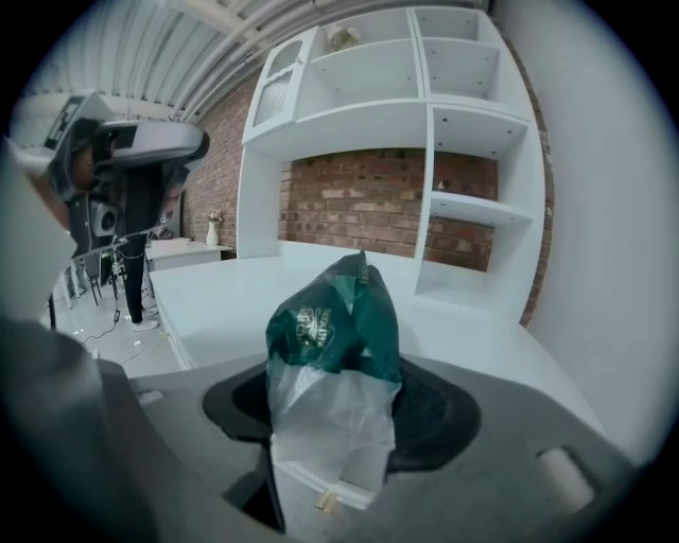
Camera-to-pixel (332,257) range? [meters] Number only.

0.721

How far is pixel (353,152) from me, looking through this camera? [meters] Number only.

0.668

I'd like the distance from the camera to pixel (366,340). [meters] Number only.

0.073

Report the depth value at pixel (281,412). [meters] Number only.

0.064

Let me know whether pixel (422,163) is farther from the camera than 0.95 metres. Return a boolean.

false

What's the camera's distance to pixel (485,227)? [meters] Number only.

0.500

